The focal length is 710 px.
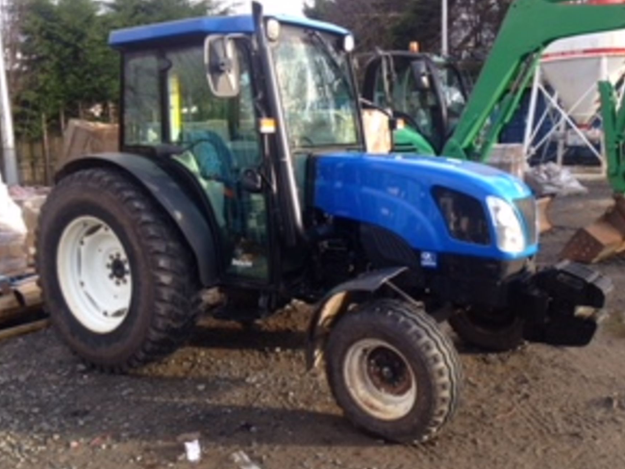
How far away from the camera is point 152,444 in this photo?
12.4 feet

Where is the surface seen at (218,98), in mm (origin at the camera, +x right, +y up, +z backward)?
(-576, 833, -4334)

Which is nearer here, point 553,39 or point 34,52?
point 553,39

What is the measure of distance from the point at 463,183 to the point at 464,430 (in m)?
1.33

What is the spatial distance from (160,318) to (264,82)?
5.03ft

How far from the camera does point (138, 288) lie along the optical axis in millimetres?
4358

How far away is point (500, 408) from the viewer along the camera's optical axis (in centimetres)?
410

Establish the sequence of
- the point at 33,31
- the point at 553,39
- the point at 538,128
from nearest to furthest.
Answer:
the point at 553,39 → the point at 33,31 → the point at 538,128

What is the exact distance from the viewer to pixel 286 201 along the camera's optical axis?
413 cm

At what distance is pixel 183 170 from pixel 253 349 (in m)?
1.40

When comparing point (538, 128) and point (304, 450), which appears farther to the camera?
point (538, 128)

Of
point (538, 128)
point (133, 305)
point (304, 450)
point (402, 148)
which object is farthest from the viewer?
point (538, 128)

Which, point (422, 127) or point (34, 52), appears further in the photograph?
point (34, 52)

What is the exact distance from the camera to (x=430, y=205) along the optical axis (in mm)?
3916

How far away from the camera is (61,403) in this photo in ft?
14.2

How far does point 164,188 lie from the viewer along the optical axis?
14.4 ft

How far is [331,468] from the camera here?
11.5 feet

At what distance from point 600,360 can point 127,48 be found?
12.5 feet

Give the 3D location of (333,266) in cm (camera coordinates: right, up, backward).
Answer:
(13, -20, -445)

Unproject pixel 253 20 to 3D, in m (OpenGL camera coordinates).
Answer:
(-0.34, 1.22, -4.04)

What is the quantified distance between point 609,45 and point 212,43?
11.1 meters

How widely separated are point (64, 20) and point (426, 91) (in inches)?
311

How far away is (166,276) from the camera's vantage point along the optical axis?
4.26 meters
